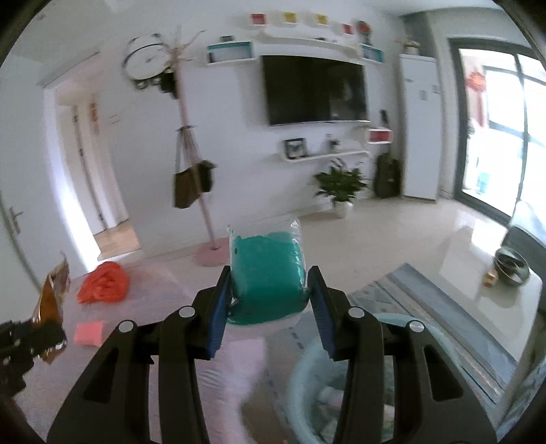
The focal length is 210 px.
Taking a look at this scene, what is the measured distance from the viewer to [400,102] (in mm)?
1894

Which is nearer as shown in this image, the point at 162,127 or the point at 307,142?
the point at 162,127

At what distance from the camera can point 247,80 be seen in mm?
1383

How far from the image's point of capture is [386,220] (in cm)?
177.3

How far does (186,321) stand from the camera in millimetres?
68

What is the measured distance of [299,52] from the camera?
4.518ft

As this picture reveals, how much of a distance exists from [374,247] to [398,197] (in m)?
1.124

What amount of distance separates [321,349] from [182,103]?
1475 mm

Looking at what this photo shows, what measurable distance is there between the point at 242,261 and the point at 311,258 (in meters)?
1.415

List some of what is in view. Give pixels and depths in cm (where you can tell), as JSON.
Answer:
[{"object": "teal packet", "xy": [268, 273], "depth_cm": 10.1}, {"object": "pale basket", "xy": [307, 386]}]

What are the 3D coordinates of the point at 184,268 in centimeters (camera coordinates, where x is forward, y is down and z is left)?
(151.9, 35.8, 69.3)

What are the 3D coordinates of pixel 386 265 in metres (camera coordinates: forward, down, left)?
(1.275, 0.296, -0.782)

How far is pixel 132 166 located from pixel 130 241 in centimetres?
118.3

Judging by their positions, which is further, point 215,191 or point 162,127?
point 215,191

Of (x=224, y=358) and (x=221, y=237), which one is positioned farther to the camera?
(x=221, y=237)

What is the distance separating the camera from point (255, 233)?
115 millimetres

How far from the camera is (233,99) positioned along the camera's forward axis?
4.668 ft

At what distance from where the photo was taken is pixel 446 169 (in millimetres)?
1890
